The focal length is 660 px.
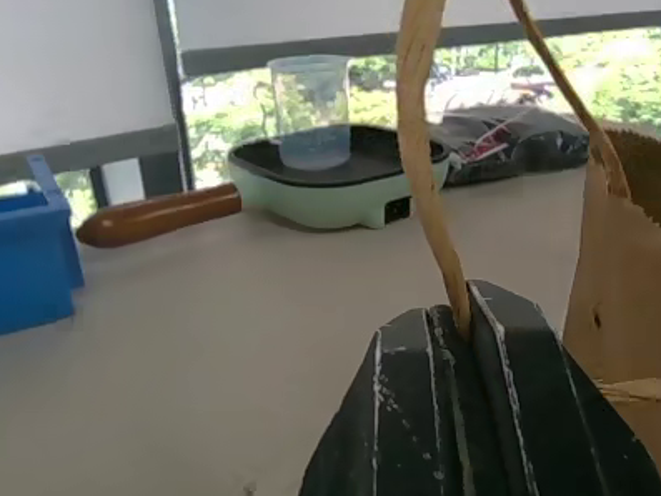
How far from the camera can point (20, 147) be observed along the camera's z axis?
2.205 feet

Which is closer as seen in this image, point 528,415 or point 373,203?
point 528,415

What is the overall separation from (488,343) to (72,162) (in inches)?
27.33

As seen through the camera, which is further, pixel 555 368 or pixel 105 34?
pixel 105 34

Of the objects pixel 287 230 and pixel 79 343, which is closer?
pixel 79 343

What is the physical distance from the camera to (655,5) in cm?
100.6

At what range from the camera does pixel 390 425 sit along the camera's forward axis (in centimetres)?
6.3

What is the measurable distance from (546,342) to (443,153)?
54.5cm

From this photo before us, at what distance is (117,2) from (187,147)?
0.564 ft

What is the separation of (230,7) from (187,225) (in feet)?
1.01

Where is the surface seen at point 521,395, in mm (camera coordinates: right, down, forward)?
(19, 15, 64)

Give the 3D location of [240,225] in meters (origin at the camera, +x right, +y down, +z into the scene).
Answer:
(-0.079, -0.019, 0.590)

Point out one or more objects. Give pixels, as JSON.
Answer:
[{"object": "handle", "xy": [415, 104]}]

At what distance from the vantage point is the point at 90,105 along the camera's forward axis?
0.70 meters

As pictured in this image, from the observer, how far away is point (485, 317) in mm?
76

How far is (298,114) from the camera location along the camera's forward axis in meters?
0.60

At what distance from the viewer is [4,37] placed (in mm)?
636

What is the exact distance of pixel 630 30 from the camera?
100.8 centimetres
